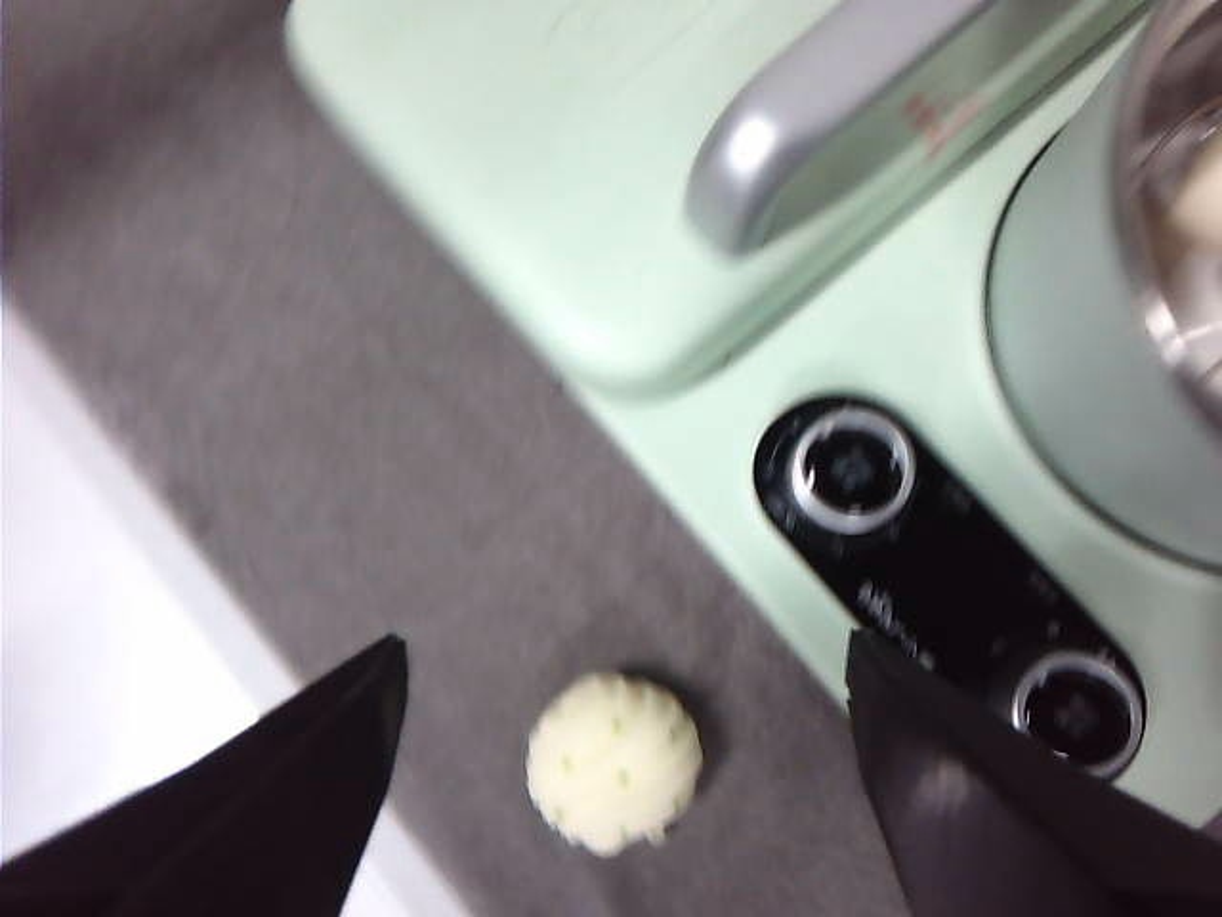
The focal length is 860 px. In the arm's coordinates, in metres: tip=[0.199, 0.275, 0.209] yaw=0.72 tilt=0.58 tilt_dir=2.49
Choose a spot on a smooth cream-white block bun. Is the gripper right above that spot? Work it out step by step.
Smooth cream-white block bun: pixel (613, 753)
Going straight down, the gripper lands at: (691, 640)
Error right in the image ≈ -0.023 m
Error up in the image ≈ -0.035 m
Image right, in the arm's axes = (cos(yaw), sin(yaw)) = (cos(0.72), sin(0.72)) = (0.752, 0.659)
Image up, in the arm's axes = (-sin(yaw), cos(yaw)) = (-0.659, 0.752)
Move = error right · image right + error up · image up = -0.023 · (0.752, 0.659) + (-0.035) · (-0.659, 0.752) = (0.006, -0.041) m
New position = tip + move = (0.199, 0.275) + (0.006, -0.041) = (0.205, 0.234) m
Distance to move = √(0.006² + (-0.041)²) = 0.041 m
Lined up (within 0.02 m)? 0.041 ≥ 0.02, so no
